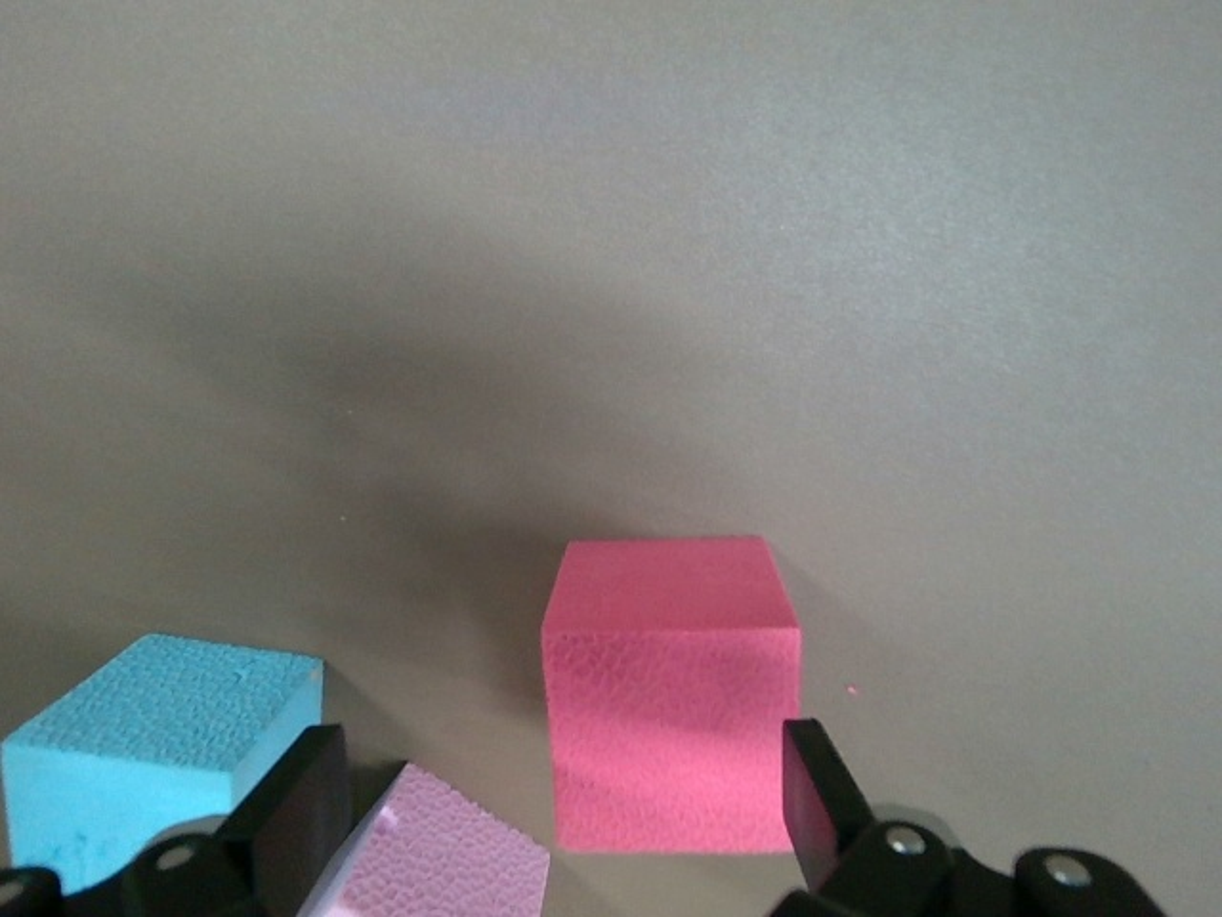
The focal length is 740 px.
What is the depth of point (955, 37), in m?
0.181
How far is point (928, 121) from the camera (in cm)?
18.7
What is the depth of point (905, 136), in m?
0.188
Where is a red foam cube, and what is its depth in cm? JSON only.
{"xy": [673, 639], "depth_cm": 16.3}
